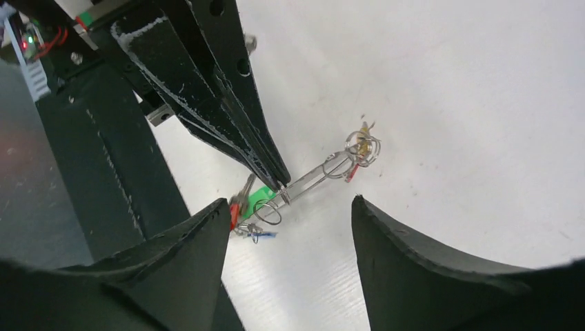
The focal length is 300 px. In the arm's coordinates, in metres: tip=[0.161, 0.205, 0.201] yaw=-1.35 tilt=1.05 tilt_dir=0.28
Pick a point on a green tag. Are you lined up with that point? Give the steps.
Green tag: at (263, 194)
Where the gripper would land if it went straight down: (308, 211)
Error right in the image ≈ -0.051 m
Error up in the image ≈ 0.019 m
Image right, in the arm's axes = (cos(yaw), sin(yaw)) = (cos(-1.35), sin(-1.35)) = (0.219, -0.976)
Image up, in the arm's axes = (-sin(yaw), cos(yaw)) = (0.976, 0.219)
Move = error right * image right + error up * image up = -0.051 * (0.219, -0.976) + 0.019 * (0.976, 0.219) = (0.007, 0.054) m
Target = tip + move = (0.161, 0.205) + (0.007, 0.054) = (0.168, 0.259) m
Length of the move = sqrt(0.007^2 + 0.054^2) = 0.054 m
Lined up (within 0.02 m)? 0.054 >= 0.02, so no
